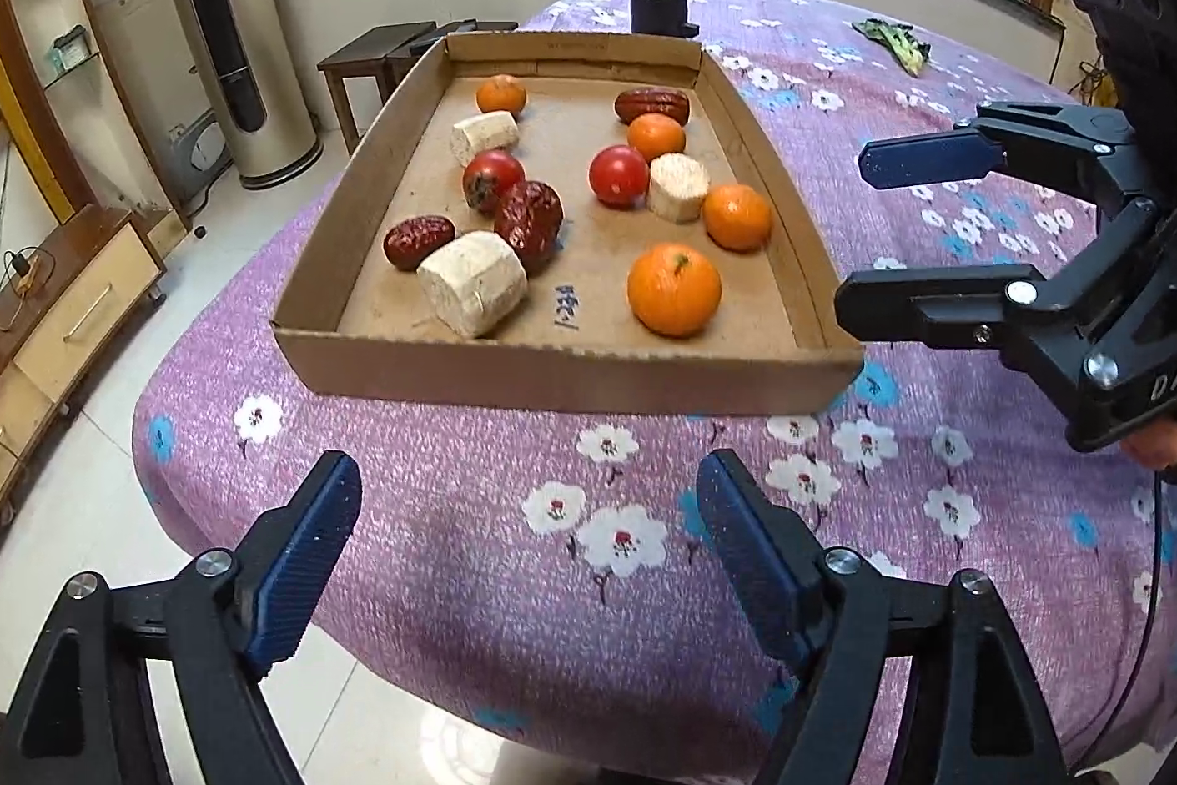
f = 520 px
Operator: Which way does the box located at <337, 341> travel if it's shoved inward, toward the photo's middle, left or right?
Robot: right
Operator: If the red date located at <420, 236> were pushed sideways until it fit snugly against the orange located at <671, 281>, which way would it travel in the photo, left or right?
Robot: right
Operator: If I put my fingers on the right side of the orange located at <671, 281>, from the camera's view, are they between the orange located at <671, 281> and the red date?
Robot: no
